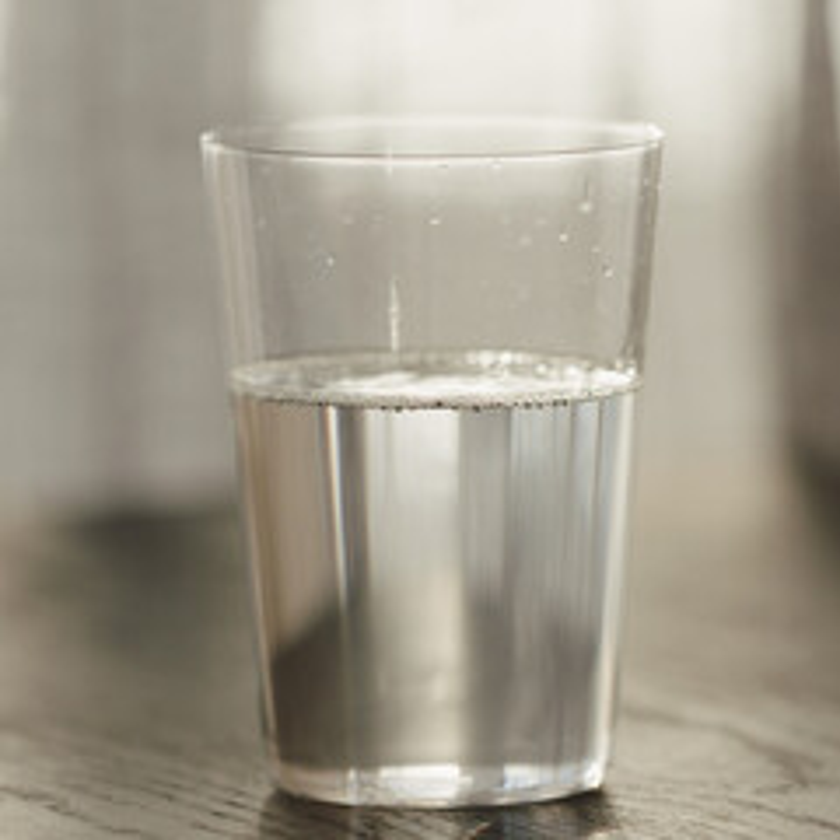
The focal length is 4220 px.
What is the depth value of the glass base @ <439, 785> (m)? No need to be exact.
0.75 m
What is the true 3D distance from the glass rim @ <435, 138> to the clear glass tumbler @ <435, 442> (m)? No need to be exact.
0.09 m
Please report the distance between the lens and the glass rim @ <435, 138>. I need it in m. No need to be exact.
0.81 m
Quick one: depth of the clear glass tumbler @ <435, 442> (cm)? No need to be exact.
74 cm
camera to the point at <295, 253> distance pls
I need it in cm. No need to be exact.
74 cm
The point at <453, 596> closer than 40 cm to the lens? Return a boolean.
False
